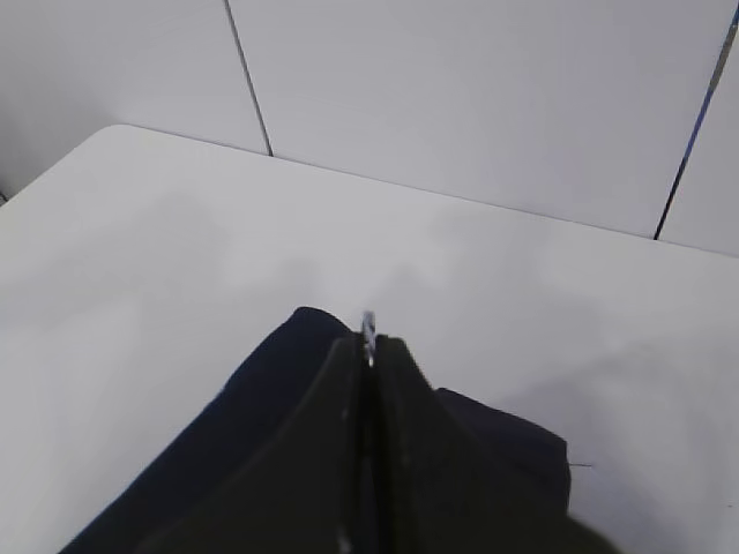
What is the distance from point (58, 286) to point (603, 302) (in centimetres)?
50.2

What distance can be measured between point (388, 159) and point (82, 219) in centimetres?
34.1

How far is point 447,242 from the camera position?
1.748 ft

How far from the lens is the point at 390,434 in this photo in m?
0.08

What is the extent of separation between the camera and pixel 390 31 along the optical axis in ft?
1.51

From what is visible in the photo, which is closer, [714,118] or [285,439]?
[285,439]

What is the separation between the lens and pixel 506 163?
51.1 cm

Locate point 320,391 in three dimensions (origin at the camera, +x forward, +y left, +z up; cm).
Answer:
(9.3, 0.9, -2.2)

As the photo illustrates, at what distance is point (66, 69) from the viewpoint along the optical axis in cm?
68.2

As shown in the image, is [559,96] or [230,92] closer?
[559,96]

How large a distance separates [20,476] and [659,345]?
0.49m

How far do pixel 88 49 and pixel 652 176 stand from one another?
1.956 feet

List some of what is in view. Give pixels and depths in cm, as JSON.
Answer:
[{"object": "panelled wall", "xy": [462, 94], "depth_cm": 47.5}]

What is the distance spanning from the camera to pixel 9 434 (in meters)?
0.45

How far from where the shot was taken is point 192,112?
65.2cm

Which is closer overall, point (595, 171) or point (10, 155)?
point (595, 171)

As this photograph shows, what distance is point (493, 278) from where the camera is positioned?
49.7cm

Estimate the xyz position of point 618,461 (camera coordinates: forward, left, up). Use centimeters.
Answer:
(38.1, -16.4, -13.7)
